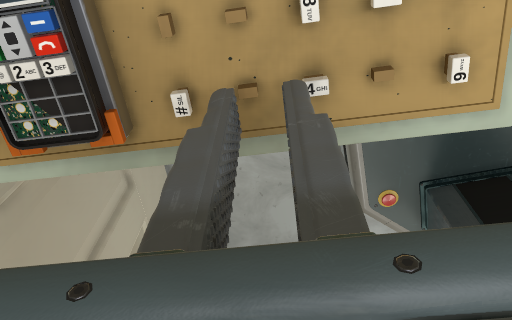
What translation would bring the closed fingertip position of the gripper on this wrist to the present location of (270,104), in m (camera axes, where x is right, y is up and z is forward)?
(0.006, 0.007, 0.041)

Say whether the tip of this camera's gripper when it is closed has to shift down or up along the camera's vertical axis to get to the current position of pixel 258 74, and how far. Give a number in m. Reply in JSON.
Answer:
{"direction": "up", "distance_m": 0.023}

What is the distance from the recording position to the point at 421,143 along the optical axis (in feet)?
3.025

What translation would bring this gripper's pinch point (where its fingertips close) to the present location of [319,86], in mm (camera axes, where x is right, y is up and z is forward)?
(32, 14, 19)

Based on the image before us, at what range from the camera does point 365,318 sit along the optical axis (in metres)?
0.063

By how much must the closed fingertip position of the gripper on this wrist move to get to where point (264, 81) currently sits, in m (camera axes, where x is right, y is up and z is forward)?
(0.002, 0.019, 0.034)

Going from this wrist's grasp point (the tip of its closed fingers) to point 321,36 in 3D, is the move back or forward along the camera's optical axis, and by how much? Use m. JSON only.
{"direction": "forward", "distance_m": 0.021}

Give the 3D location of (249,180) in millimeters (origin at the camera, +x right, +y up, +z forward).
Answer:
(-20, -63, 1287)

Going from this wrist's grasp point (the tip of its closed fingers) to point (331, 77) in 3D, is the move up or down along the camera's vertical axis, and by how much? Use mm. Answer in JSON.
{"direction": "up", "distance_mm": 21}

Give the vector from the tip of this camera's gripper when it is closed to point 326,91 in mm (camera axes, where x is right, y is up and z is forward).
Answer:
(36, 11, 21)

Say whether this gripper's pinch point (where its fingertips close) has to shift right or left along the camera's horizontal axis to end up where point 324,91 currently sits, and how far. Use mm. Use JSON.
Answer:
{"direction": "right", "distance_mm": 35}

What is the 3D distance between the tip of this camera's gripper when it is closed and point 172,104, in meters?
0.057

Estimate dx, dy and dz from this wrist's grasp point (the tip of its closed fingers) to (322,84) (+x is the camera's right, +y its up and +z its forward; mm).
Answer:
(33, 15, 19)

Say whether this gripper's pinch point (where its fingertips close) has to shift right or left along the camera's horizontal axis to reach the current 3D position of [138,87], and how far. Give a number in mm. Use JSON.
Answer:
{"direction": "left", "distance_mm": 72}

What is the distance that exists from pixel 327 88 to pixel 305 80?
0.013 meters

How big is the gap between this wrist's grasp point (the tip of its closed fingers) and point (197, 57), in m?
0.056

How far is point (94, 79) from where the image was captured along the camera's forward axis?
0.736 feet

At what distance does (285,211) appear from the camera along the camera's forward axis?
4.394 feet
